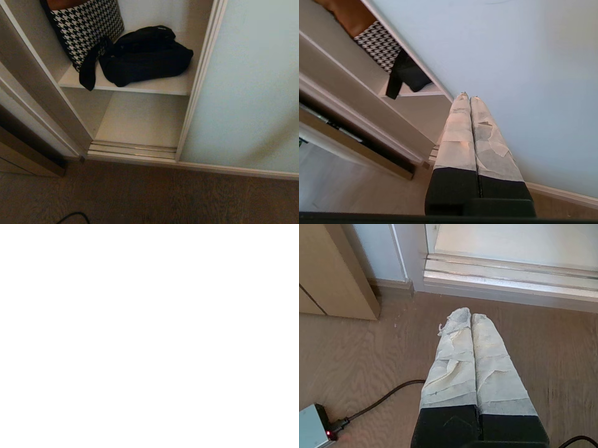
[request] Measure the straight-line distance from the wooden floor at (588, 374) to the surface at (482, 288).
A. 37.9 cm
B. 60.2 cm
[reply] A.
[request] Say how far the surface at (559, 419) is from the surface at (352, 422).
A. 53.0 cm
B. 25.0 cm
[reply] A.
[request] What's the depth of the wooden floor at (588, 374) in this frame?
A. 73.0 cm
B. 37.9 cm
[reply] A.
